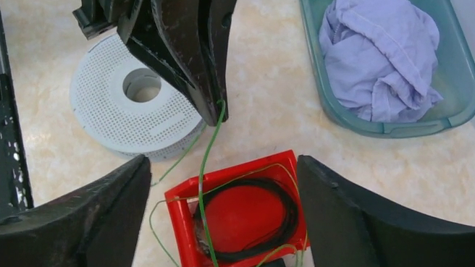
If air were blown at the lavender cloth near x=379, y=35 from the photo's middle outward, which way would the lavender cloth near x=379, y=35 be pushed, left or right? right
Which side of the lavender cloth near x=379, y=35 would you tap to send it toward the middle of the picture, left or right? right
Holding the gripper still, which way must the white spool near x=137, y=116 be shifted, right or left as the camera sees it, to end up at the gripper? right
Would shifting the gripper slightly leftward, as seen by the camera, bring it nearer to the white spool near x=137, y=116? yes
